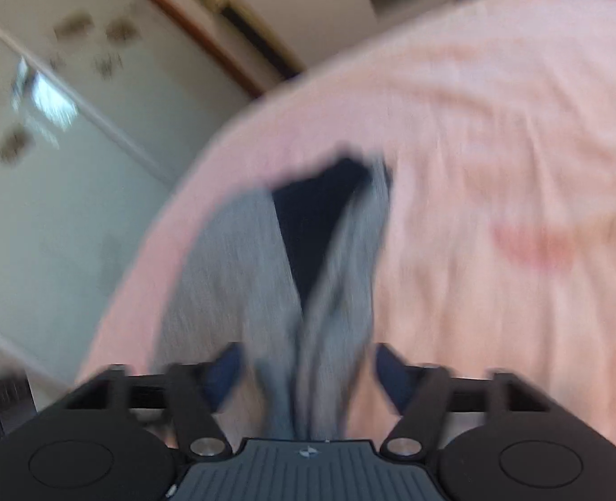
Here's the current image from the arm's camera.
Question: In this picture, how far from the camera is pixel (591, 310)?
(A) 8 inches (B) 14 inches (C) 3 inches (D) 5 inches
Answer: (D) 5 inches

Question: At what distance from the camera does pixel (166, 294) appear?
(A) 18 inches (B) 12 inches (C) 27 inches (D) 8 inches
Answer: (A) 18 inches

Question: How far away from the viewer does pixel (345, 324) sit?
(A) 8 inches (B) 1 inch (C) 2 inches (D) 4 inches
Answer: (A) 8 inches

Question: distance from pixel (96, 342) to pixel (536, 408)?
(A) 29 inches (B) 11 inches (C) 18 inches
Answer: (A) 29 inches

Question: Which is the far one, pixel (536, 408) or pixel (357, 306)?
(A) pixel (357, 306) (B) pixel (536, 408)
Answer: (A) pixel (357, 306)

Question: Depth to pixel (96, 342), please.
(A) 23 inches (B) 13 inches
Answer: (A) 23 inches

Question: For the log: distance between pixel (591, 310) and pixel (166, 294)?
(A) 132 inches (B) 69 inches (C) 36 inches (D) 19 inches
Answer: (D) 19 inches

